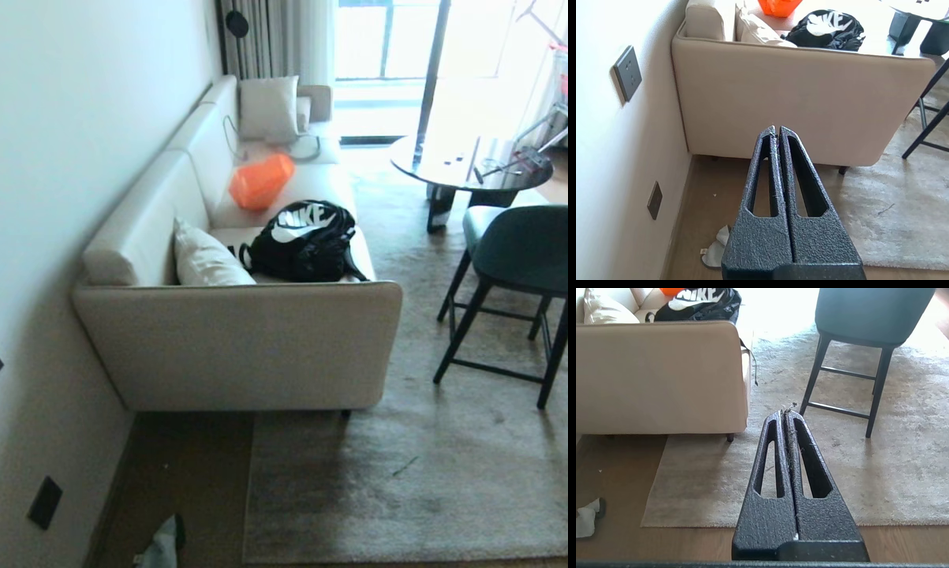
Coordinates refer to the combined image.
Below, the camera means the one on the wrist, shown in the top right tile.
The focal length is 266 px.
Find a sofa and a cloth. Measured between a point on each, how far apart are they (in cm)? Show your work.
Sofa: at (795, 101), depth ~ 93.6 cm
Cloth: at (716, 248), depth ~ 101.7 cm
Difference across the image ~ 62.1 cm
Depth difference = 101.7 - 93.6 = 8.1 cm
Total distance = sqrt(difference across the image**2 + depth difference**2) = sqrt(62.1**2 + 8.1**2) = 62.6 cm
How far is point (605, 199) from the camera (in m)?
0.50
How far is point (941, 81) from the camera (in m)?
2.00
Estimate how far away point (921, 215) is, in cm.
121.6
